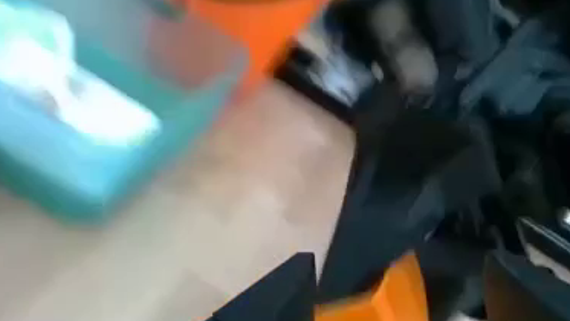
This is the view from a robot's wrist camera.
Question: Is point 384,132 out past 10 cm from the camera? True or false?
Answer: true

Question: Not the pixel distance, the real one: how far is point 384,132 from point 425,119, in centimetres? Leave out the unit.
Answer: 1.8

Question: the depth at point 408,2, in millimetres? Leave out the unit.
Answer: 167

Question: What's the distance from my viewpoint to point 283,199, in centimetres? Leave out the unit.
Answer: 38.7

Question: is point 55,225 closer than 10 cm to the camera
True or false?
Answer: false

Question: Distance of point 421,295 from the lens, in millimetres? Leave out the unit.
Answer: 175

